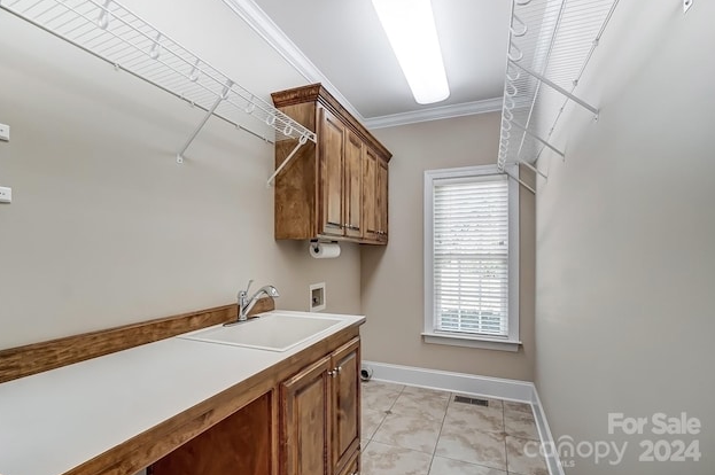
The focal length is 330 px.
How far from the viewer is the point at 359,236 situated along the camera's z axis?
2.70m

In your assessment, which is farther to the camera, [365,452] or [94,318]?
[365,452]

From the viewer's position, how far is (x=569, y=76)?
5.24ft

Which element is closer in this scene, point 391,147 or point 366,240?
point 366,240

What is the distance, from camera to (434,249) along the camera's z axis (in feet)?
10.9

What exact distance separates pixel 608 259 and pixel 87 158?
186cm

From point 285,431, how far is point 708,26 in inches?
59.9

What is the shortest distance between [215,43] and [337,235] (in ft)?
4.30

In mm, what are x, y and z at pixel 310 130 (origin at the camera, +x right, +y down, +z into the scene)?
(-293, -672, 2063)

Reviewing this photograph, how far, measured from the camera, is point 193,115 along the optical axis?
157cm

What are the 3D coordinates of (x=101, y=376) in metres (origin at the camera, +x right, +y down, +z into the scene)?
(-0.74, 0.40, 0.96)

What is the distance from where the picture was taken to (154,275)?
4.53 feet

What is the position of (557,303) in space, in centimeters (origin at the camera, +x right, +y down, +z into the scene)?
(120, 40, 197)

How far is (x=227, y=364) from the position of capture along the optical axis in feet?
3.57

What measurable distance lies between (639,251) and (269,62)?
2169 mm

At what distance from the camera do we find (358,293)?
3.53 metres

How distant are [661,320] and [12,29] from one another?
1.98 meters

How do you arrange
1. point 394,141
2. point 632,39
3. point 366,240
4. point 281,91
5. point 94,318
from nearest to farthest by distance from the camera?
point 632,39 → point 94,318 → point 281,91 → point 366,240 → point 394,141

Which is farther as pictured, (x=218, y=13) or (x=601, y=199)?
(x=218, y=13)

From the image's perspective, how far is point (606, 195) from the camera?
1174mm

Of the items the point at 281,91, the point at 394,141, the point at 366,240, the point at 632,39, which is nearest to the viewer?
the point at 632,39

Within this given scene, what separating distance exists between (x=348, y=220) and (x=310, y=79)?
1160 mm

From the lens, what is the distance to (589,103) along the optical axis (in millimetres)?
1341
